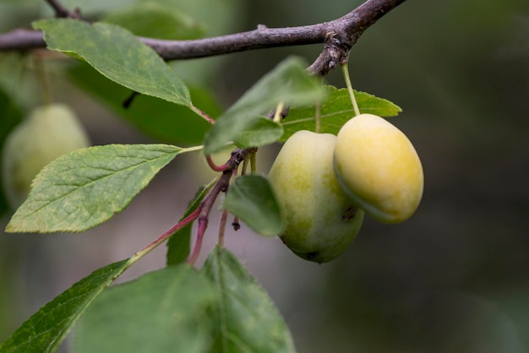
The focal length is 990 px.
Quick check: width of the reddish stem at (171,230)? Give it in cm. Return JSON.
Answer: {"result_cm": 0.2}
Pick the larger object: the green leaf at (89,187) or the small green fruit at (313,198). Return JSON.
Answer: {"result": "green leaf"}
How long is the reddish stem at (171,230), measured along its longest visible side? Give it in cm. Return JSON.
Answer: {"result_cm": 2.3}
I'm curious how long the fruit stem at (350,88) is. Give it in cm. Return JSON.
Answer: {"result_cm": 1.7}
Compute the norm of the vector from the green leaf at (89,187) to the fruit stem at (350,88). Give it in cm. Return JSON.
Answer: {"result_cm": 8.8}
